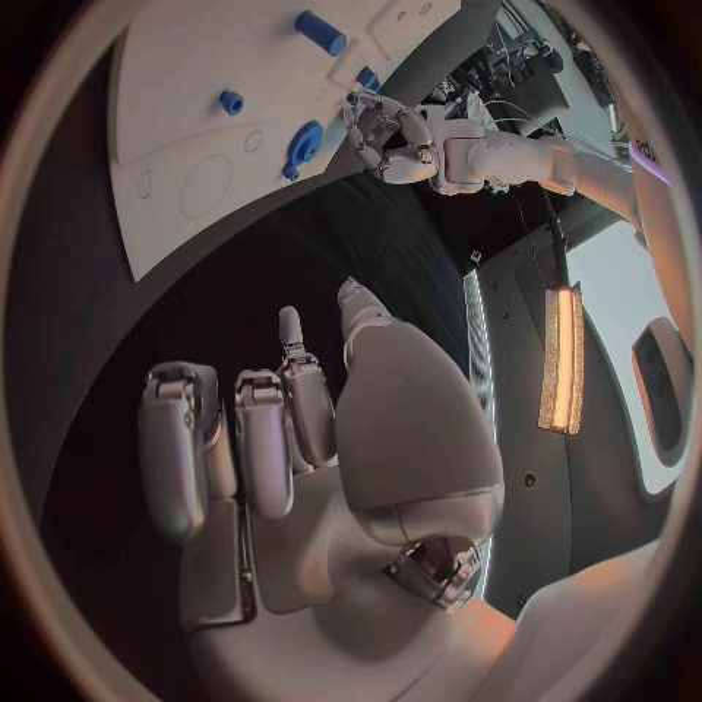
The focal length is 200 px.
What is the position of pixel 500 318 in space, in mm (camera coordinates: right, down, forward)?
(1629, -272, 1684)

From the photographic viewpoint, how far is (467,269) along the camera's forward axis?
2288 mm

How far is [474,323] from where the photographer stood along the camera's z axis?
75.76 inches

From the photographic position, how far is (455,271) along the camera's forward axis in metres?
2.226

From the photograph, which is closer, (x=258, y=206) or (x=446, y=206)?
(x=258, y=206)

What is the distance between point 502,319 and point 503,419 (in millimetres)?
926

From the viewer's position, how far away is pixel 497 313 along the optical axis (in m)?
1.738

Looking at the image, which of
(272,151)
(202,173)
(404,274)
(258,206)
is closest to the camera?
(202,173)

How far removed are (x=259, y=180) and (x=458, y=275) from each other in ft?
8.781

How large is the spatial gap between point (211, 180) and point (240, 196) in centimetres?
6.8

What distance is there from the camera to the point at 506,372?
135.5cm

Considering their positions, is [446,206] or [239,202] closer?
[239,202]

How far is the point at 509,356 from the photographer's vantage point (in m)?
1.403

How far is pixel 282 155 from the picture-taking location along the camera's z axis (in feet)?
0.685

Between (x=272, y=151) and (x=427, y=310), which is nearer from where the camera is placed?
(x=272, y=151)

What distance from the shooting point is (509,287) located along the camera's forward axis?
1.771 metres

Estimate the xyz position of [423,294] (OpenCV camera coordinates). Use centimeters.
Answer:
(57.1, -32.8, 136.0)

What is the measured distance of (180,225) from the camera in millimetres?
142

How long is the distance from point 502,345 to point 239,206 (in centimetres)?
207.8

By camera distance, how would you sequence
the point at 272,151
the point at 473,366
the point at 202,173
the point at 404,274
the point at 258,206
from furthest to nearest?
the point at 473,366 > the point at 404,274 > the point at 258,206 > the point at 272,151 > the point at 202,173

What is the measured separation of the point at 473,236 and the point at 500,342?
1.298m

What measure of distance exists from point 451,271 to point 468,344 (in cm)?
76.4

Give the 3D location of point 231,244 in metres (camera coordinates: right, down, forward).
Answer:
(-0.196, -0.146, 0.289)
